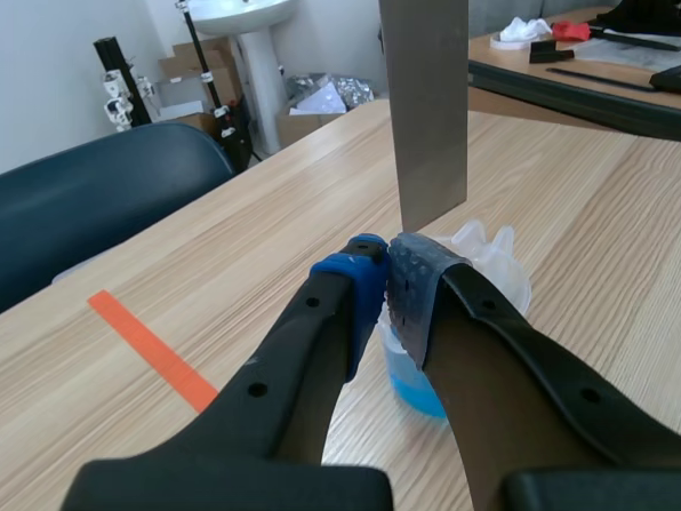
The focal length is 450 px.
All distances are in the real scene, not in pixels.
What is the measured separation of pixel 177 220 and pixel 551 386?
0.520m

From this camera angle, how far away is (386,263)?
5.00 inches

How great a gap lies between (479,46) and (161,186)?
2.173 ft

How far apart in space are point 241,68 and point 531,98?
6.262ft

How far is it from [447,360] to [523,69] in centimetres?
74.9

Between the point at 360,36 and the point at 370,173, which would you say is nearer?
the point at 370,173

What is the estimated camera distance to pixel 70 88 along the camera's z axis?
1742 mm

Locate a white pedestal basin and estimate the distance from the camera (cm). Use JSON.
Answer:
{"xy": [246, 5], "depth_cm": 202.3}

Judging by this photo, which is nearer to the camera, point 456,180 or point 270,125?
point 456,180

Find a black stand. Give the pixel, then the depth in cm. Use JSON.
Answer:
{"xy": [111, 56], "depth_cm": 153.8}

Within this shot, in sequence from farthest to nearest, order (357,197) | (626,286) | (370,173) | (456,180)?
(370,173)
(357,197)
(626,286)
(456,180)

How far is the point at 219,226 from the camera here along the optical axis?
50.8 centimetres

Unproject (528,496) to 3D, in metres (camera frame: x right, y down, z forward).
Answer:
(0.019, 0.024, 0.044)

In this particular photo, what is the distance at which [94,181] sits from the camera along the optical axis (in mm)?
566

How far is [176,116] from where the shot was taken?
197.4cm

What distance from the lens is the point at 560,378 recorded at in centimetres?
6.9

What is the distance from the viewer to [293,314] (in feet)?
0.296

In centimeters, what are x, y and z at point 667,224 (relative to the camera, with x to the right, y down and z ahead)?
(29.2, -2.8, 39.5)

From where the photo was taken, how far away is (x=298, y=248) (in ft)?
1.490
